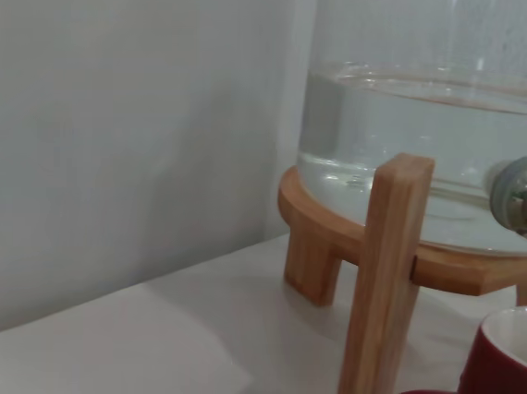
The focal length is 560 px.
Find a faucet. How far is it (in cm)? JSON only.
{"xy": [512, 194], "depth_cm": 21.6}
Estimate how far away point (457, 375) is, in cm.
31.8
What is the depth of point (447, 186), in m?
0.231
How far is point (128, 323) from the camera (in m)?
0.336
